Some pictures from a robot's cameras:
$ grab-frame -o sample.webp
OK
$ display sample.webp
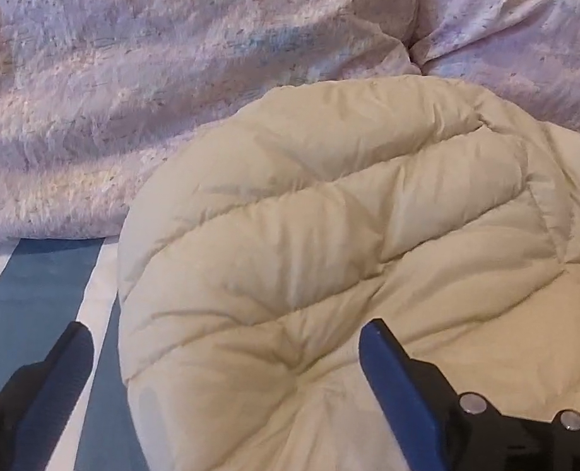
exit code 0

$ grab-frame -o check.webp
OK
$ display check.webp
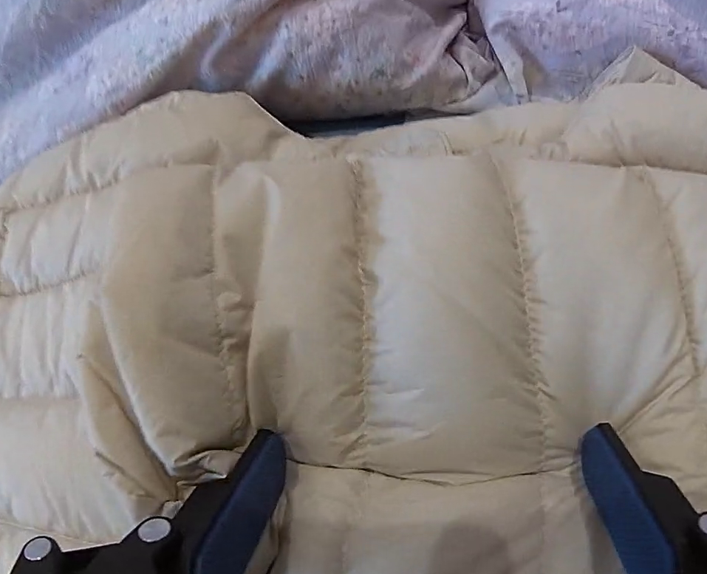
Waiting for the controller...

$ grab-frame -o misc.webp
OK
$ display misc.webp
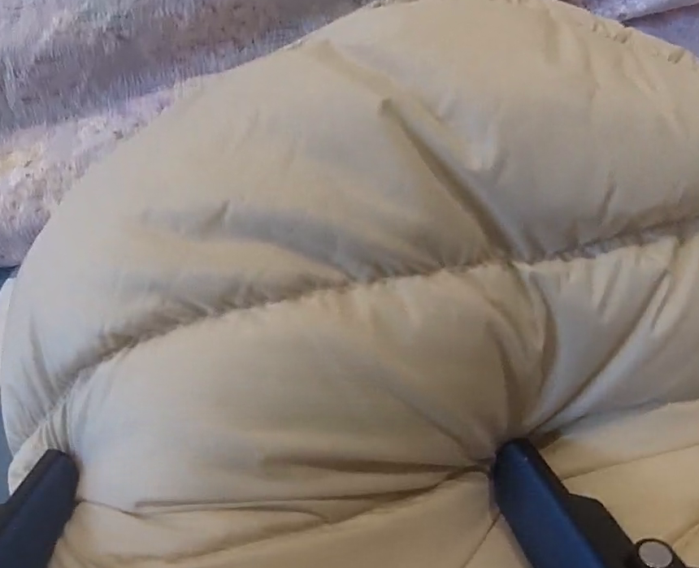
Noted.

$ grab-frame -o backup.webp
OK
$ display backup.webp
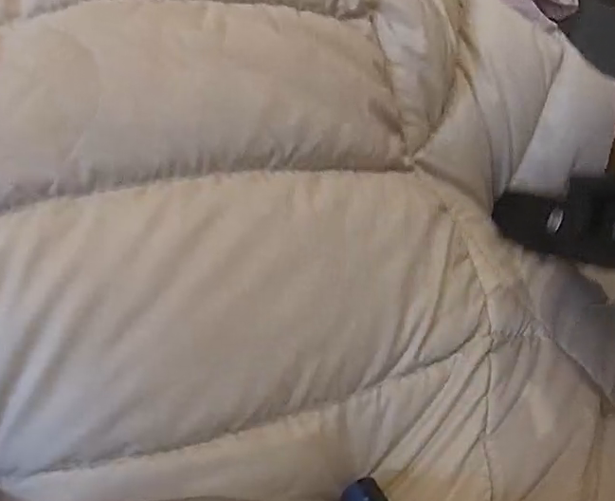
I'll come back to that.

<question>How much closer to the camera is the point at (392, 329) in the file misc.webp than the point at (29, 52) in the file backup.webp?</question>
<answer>0.021 metres</answer>
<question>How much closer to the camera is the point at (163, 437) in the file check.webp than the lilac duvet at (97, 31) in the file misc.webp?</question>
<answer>0.078 metres</answer>
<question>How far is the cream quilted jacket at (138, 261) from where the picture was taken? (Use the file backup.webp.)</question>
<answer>0.102 metres</answer>
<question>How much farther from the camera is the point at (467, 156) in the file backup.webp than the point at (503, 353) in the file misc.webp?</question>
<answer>0.077 metres</answer>
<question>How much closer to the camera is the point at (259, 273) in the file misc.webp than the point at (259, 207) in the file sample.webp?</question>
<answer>0.081 metres</answer>
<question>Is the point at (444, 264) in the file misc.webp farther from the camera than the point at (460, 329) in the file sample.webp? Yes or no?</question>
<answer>no</answer>
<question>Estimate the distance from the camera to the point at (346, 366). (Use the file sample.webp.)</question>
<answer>0.139 metres</answer>
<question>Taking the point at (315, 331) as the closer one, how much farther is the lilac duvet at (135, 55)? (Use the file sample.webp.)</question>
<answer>0.120 metres</answer>
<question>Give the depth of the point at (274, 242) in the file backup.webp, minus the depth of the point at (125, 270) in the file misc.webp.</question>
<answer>0.032 metres</answer>
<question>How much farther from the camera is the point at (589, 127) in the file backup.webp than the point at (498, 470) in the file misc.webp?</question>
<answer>0.088 metres</answer>
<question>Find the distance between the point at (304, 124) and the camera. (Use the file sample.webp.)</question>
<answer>0.177 metres</answer>
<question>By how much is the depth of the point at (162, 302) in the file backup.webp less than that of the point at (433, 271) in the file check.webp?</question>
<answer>0.023 metres</answer>
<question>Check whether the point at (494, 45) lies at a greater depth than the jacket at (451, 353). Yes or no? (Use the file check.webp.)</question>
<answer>yes</answer>
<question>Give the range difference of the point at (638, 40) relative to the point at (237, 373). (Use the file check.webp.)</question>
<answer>0.037 metres</answer>
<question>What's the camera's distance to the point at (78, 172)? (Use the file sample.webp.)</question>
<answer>0.300 metres</answer>
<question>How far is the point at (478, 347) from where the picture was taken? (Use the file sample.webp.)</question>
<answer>0.133 metres</answer>
